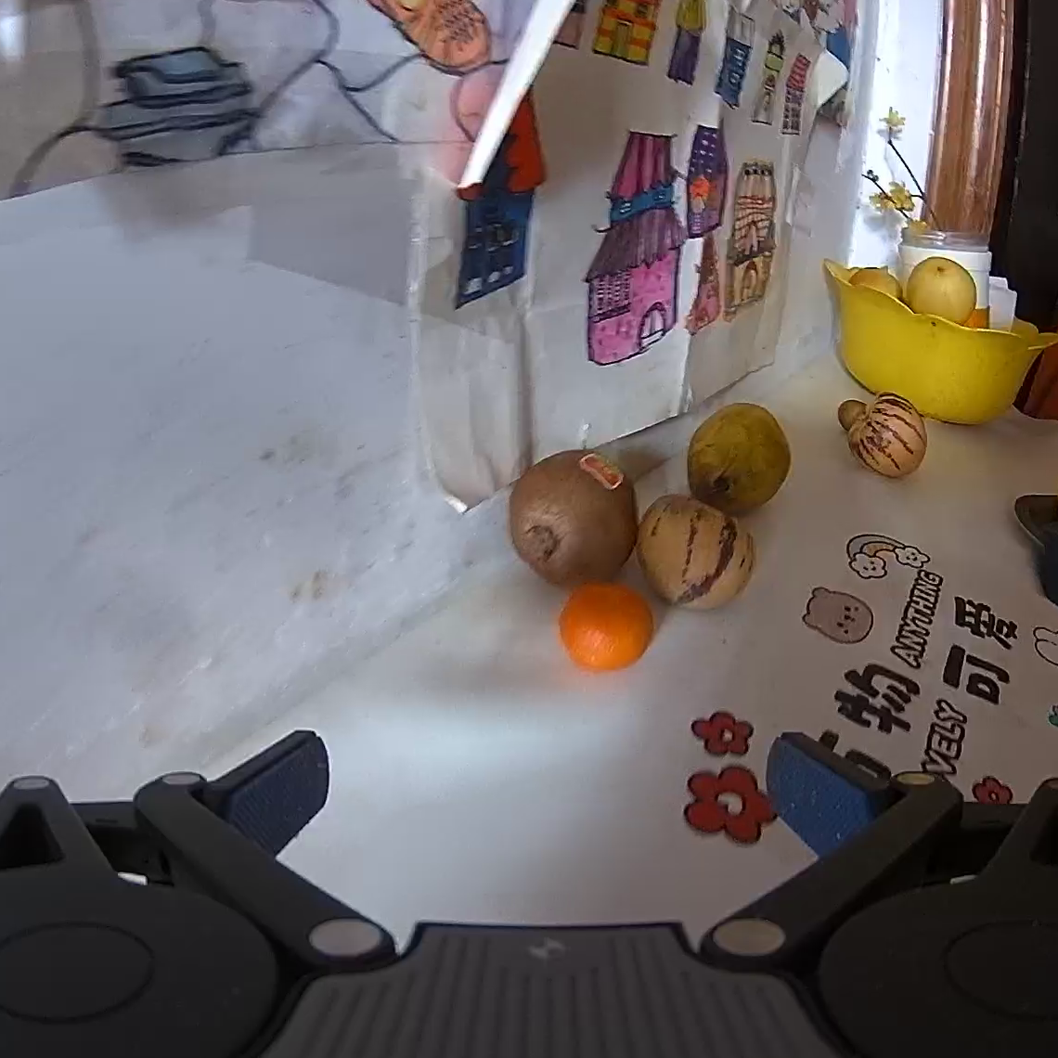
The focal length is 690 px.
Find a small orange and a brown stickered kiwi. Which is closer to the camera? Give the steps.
Small orange: pixel (605, 625), depth: about 24.2 cm
Brown stickered kiwi: pixel (574, 516), depth: about 26.6 cm
Depths: 24.2 < 26.6
Closer: small orange
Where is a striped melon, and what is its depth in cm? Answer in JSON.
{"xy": [889, 436], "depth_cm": 39.0}
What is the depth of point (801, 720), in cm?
23.7
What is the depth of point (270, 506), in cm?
19.6
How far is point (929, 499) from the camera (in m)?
0.39
